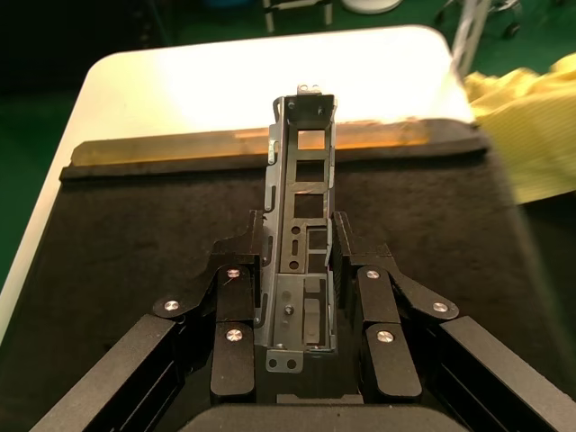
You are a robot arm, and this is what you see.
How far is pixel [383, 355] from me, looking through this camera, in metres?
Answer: 0.082
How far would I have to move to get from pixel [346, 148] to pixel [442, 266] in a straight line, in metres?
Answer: 0.173
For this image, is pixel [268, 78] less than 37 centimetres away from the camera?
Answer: No.
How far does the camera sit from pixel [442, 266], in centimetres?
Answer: 38.5
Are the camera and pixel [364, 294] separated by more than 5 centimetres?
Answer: Yes.
